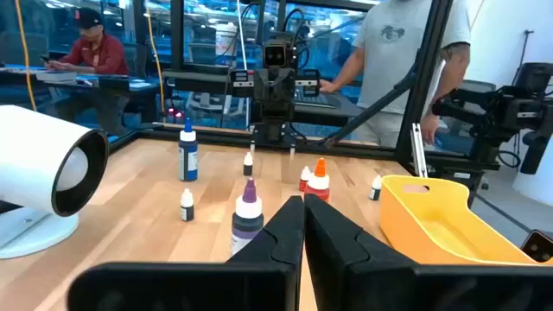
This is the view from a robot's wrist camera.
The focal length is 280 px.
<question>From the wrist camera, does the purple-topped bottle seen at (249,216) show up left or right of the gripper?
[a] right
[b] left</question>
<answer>[b] left</answer>
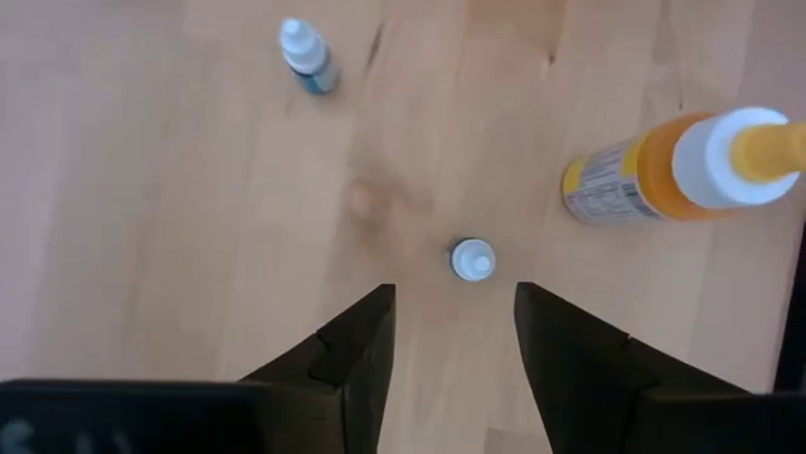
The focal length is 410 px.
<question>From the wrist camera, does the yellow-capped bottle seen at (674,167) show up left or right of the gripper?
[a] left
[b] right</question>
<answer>[b] right</answer>
